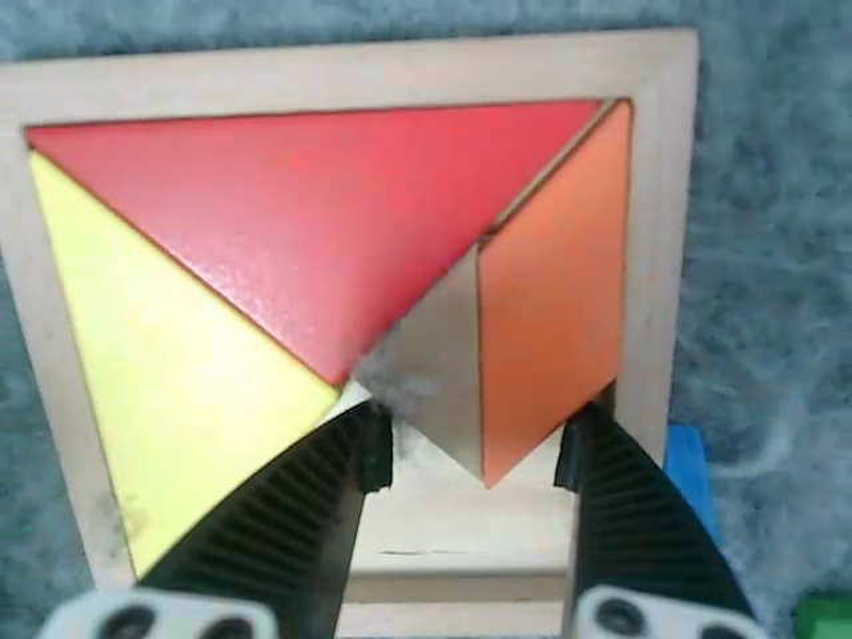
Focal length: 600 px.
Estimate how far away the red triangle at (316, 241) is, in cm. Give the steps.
True size ≈ 5.1 cm
Endpoints: (311, 115), (323, 375)
Size in pixels = √((323 − 311)² + (375 − 115)²) = 260 px
Distance from the camera = focal length × true size / size in pixels = 600 × 5.1 / 260 = 11.8 cm
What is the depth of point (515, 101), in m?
0.107
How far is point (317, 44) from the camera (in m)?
0.109
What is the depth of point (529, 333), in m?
0.119
